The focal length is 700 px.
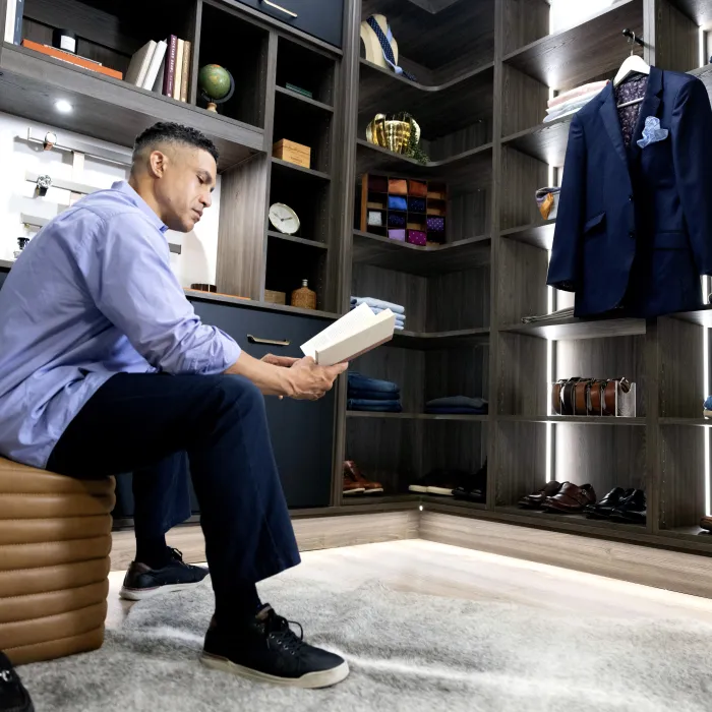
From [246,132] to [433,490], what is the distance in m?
1.77

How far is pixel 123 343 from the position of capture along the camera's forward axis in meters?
1.55

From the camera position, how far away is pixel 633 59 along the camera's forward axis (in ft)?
8.43

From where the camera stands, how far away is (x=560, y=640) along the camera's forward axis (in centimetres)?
157

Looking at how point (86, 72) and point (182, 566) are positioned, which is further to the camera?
point (86, 72)

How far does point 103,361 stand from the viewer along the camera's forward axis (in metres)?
1.51

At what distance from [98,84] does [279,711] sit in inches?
83.4

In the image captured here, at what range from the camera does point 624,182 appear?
8.16 feet

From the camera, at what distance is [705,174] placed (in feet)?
7.65

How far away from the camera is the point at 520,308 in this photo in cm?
309

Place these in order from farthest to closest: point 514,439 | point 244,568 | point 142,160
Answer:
point 514,439 → point 142,160 → point 244,568

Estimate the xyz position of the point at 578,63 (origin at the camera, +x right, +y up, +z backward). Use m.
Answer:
(0.99, 1.30, -3.08)

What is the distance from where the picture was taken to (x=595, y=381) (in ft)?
8.91

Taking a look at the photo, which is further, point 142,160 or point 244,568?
point 142,160

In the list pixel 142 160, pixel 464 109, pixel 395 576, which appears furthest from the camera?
pixel 464 109

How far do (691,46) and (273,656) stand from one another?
8.90 feet

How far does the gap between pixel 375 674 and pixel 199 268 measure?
213 centimetres

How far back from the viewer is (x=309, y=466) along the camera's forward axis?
2.78 meters

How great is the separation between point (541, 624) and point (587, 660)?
27 centimetres

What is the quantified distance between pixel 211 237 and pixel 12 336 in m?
1.80

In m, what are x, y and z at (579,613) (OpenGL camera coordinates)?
(0.60, -0.69, -1.87)

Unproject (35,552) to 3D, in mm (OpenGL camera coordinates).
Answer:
(-612, -376, -1326)

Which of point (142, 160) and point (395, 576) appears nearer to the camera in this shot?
point (142, 160)
